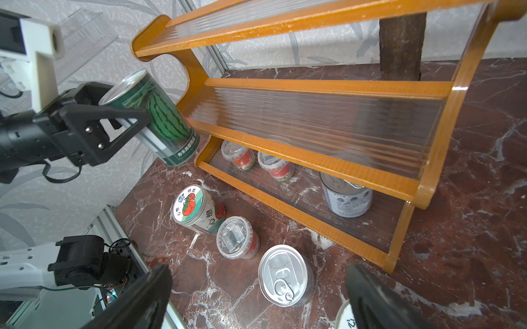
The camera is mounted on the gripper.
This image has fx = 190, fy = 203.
Is the gripper more to the left than the green-labelled tin @ <169, 135> is? Answer yes or no.
Answer:
no
I'd like the distance from the camera to the green-labelled tin @ <169, 135>. In centimetres, please.
Answer:
27.3cm, roughly.
